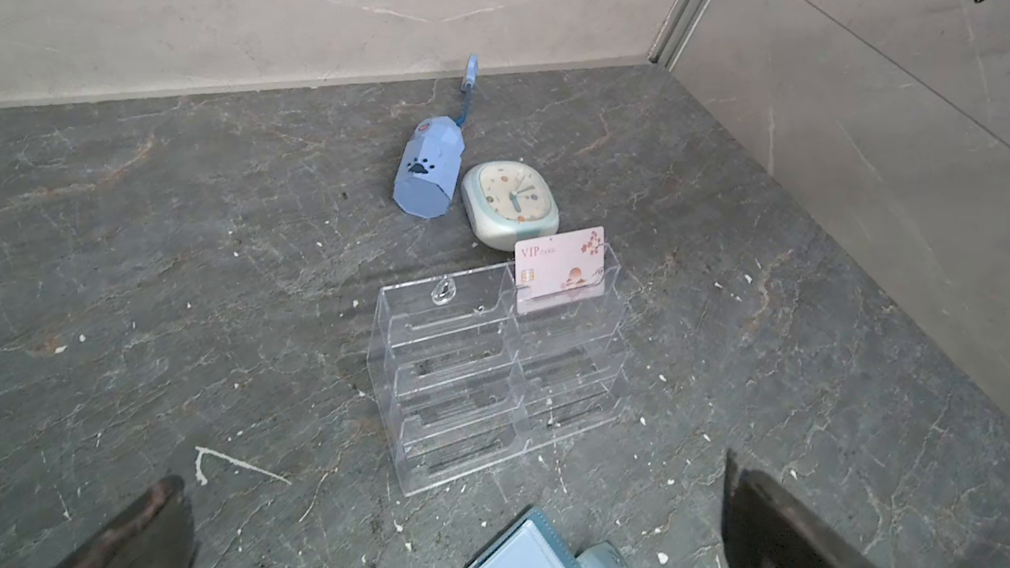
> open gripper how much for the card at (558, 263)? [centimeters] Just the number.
5.5
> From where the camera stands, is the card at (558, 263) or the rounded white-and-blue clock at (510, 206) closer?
card
